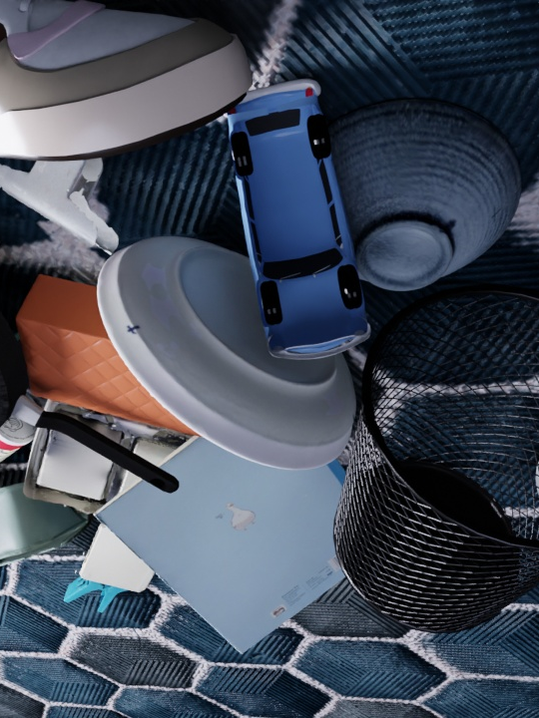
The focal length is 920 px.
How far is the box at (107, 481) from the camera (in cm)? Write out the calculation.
Edges: (120, 432), (83, 579)
Physical size ≈ 12.7 cm
Size in pixels = √((120 - 83)² + (579 - 432)²) = 152 px
Depth = focal length × physical size / size in pixels = 920 × 12.7 / 152 = 76.9 cm
